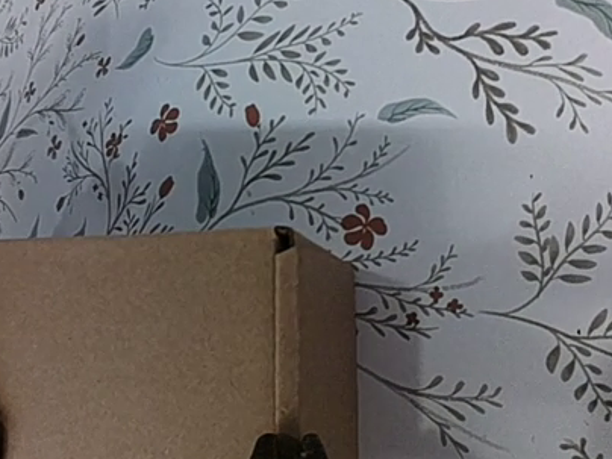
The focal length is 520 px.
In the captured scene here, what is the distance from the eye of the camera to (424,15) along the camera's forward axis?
15.5cm

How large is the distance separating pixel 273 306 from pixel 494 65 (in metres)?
0.097

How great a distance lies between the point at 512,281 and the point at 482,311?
0.039 ft

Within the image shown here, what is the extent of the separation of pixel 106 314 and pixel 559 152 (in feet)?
0.409

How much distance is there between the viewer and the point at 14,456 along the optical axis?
12.2 centimetres

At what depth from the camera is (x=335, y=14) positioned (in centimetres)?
17.3

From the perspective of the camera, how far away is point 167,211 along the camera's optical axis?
20.5 centimetres

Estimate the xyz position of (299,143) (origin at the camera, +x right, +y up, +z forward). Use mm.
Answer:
(-2, 29, 175)

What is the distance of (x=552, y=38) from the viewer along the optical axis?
13.2 centimetres

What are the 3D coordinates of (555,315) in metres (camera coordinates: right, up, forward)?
(0.066, -0.024, 0.125)

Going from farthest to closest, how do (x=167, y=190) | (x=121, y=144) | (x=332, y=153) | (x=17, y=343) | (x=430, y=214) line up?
(x=121, y=144), (x=167, y=190), (x=332, y=153), (x=430, y=214), (x=17, y=343)

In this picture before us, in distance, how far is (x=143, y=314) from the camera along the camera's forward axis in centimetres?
11.2

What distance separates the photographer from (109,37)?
249 millimetres

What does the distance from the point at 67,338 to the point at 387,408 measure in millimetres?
92

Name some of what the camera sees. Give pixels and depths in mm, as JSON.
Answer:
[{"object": "box", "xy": [115, 391], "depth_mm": 113}]

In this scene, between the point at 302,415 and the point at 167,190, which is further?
the point at 167,190

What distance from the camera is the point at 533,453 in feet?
0.402

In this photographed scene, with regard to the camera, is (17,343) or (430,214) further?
(430,214)
